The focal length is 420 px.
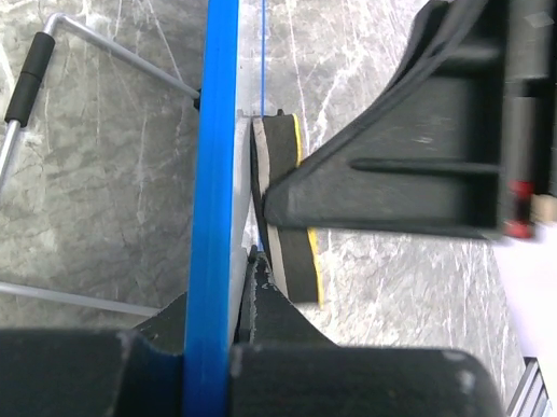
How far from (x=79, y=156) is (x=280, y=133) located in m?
0.135

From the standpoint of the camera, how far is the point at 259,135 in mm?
145

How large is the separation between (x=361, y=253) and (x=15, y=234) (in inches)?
11.68

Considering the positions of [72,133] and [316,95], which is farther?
[316,95]

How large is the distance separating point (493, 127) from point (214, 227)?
0.114m

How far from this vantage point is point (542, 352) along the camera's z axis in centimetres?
71.7

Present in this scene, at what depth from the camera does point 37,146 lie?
0.211m

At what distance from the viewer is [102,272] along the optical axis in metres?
0.224

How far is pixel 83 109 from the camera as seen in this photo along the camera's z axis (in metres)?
0.234

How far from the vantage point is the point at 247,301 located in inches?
3.83

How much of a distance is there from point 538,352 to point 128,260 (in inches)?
29.29

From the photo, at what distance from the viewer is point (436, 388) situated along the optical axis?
1.25 inches

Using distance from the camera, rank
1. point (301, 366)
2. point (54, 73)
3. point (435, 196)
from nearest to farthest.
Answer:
point (301, 366) → point (435, 196) → point (54, 73)

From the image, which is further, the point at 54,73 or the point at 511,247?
the point at 511,247

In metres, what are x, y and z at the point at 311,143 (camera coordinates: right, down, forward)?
(0.030, -0.058, 0.384)

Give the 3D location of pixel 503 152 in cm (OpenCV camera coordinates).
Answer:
(7.2, -1.8, 13.7)

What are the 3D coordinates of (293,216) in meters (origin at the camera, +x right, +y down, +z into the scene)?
(0.005, 0.003, 0.147)

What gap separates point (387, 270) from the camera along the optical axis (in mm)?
436

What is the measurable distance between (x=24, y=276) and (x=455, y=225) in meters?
0.191

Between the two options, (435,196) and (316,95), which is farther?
(316,95)

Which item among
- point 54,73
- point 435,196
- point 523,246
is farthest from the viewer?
point 523,246

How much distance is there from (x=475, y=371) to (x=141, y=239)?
23.1cm

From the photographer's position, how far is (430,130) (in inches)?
5.77
